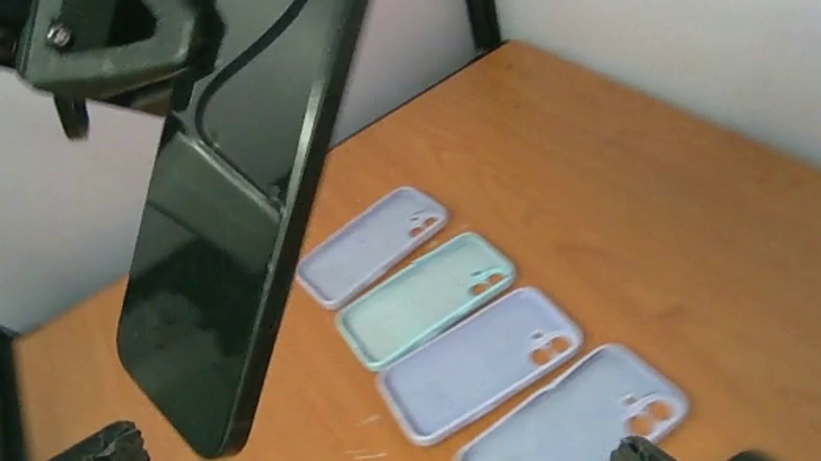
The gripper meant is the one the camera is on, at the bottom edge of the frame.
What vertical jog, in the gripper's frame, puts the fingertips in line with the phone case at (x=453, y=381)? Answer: Shift 0.242 meters down.
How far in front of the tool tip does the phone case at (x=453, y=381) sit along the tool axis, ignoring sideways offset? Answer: Estimated 0.306 meters.
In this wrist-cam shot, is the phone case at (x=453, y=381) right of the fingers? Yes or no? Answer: Yes
